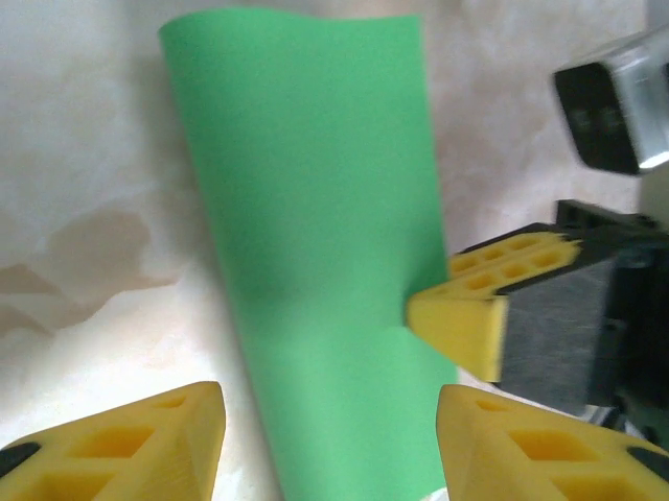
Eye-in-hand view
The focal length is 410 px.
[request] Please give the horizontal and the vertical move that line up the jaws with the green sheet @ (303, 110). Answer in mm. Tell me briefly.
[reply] Roughly 9 mm to the left and 57 mm up.
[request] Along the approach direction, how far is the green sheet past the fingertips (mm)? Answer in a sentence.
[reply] It's 61 mm.
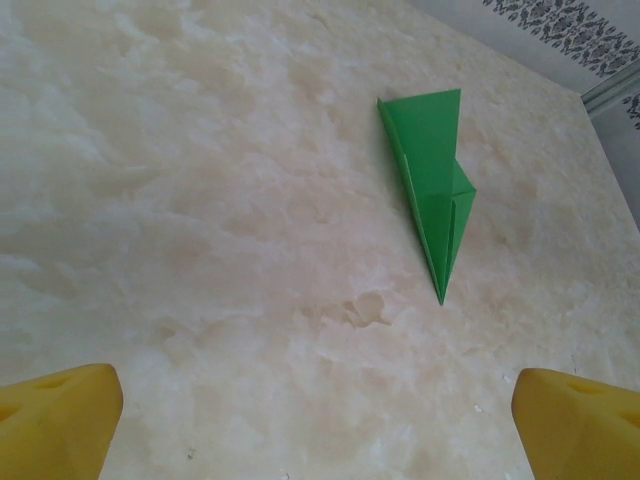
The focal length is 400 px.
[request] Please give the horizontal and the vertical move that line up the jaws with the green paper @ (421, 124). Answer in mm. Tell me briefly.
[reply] Roughly 98 mm to the right and 11 mm up.
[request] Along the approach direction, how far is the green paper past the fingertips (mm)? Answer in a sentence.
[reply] It's 310 mm.
